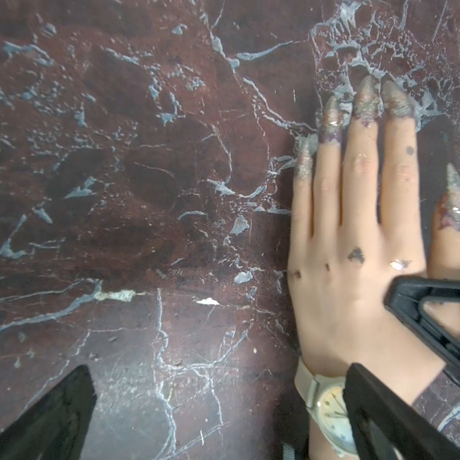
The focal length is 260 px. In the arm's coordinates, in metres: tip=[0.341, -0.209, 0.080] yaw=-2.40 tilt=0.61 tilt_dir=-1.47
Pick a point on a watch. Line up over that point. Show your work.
Watch: at (322, 390)
Where the gripper would land: (176, 319)
Offset right in the picture ≈ 0.074 m
Offset up in the picture ≈ -0.035 m
Picture right, in the arm's axes = (cos(yaw), sin(yaw)) = (cos(-2.40), sin(-2.40)) = (-0.737, -0.675)
Picture up, in the arm's axes = (-sin(yaw), cos(yaw)) = (0.675, -0.737)
Move = offset right × picture right + offset up × picture up = 0.074 × (-0.737, -0.675) + (-0.035) × (0.675, -0.737) = (-0.078, -0.024) m
Target = tip + move = (0.341, -0.209) + (-0.078, -0.024) = (0.263, -0.233) m
Distance to move = √((-0.078)² + (-0.024)²) = 0.082 m
Already lined up (within 0.02 m)? 0.082 ≥ 0.02, so no
